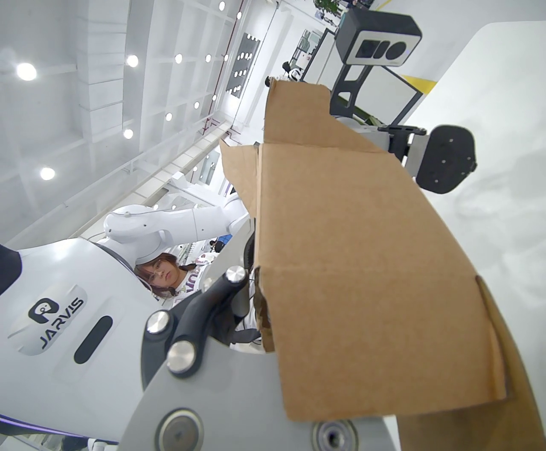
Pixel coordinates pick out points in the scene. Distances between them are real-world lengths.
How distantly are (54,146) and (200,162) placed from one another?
3.524 metres

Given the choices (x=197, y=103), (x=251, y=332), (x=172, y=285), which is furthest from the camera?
(x=197, y=103)

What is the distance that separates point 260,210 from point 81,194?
215.83 inches

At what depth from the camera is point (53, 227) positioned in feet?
12.154

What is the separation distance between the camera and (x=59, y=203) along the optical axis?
12.465 ft

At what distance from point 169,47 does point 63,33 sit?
84.38 inches

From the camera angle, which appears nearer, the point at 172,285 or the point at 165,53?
the point at 172,285

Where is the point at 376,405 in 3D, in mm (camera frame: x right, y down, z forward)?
(28, 49, 48)

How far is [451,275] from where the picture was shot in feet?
0.215

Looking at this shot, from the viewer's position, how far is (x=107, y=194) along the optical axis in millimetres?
4670

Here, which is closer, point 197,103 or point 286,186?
point 286,186

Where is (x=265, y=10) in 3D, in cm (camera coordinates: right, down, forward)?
(-3.5, -562.7, 535.7)

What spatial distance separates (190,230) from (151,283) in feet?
2.147

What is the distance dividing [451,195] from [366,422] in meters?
0.358

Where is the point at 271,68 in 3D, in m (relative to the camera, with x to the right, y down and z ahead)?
(0.129, -4.260, 5.867)

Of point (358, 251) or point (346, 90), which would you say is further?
point (346, 90)

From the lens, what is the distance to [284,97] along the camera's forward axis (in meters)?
0.113

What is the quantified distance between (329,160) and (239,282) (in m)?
0.076

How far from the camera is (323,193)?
0.091 meters

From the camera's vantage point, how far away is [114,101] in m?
3.957

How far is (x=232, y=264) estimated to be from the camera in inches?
3.65

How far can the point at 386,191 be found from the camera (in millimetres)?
92

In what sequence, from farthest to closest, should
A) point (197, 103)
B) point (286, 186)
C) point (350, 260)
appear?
point (197, 103) > point (286, 186) > point (350, 260)
